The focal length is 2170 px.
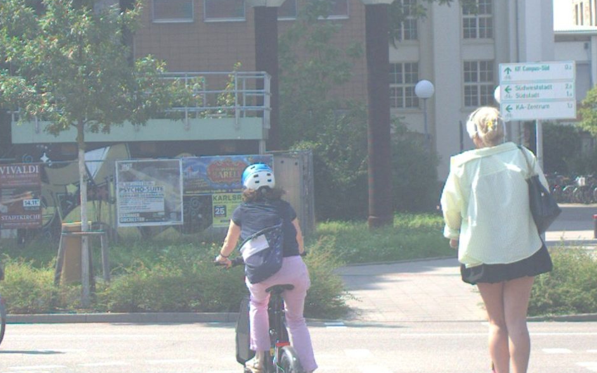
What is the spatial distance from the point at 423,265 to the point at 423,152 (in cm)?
1767

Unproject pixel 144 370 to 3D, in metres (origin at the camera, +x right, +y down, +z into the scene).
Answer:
(-1.38, 1.63, 19.34)

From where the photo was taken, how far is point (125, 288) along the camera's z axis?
30.2m

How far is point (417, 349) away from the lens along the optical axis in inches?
870

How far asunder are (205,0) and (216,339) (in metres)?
45.1

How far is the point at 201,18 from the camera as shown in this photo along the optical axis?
6816 cm

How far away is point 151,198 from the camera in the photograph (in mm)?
39720

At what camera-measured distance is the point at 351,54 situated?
55.6 m

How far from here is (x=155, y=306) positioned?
97.3 feet

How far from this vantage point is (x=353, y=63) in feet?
182

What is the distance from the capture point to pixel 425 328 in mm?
25840

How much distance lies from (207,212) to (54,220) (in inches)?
113

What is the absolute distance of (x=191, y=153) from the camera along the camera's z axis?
39810mm

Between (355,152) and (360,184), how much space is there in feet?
3.47

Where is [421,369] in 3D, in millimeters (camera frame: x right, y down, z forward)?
(1071, 1579, 18911)

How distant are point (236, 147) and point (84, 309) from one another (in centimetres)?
1151

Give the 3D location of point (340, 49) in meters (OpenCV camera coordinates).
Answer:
(1.29, -4.26, 68.34)
